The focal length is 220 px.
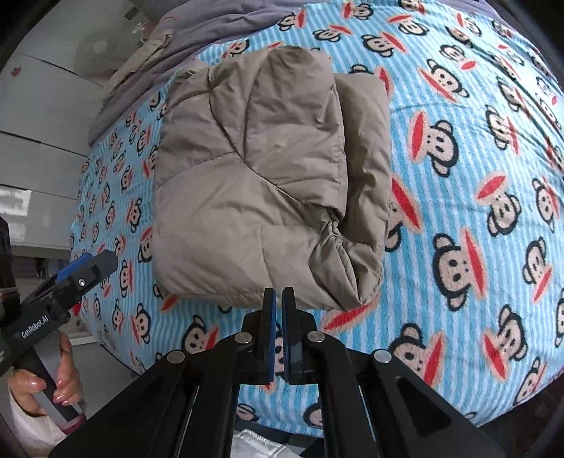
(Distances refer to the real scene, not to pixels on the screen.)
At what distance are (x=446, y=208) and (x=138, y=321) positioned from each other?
536mm

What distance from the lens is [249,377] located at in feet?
0.21

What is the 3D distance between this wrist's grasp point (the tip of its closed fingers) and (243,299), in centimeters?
5.7

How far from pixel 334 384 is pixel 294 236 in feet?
0.45

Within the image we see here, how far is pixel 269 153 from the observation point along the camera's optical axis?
0.571ft

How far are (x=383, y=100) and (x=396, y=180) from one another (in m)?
0.09

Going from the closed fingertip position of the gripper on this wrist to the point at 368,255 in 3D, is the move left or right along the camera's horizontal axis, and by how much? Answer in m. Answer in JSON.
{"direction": "right", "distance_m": 0.068}

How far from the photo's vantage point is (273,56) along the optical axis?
14.6cm

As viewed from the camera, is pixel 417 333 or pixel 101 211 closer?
pixel 417 333

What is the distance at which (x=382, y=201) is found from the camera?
0.534 ft

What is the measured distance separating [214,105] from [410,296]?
0.934 feet

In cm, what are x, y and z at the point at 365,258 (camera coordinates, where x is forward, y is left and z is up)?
(15.5, -6.7, -1.3)

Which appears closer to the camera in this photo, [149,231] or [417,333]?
[417,333]

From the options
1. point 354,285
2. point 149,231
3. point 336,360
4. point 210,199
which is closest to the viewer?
point 336,360

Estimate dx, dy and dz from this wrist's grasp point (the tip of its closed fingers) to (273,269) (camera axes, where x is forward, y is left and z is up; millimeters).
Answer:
(36, 4, 14)

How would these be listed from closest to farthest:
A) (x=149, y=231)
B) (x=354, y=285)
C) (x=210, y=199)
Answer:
(x=354, y=285)
(x=210, y=199)
(x=149, y=231)

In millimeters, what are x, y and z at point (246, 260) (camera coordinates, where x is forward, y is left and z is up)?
(168, 24, -16)

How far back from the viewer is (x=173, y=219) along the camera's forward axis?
200 mm

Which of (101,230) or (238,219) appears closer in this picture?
(238,219)

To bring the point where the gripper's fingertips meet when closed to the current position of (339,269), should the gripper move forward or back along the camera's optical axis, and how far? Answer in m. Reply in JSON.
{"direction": "forward", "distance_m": 0.024}

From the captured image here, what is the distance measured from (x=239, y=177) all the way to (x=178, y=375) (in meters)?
0.16

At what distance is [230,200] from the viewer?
0.18 metres

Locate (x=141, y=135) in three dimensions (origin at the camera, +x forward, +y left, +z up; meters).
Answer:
(0.459, 0.371, 0.285)

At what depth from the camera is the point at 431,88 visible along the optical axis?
189mm

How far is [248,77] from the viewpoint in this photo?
164mm

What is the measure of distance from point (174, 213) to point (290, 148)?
0.13m

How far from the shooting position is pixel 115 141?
0.56m
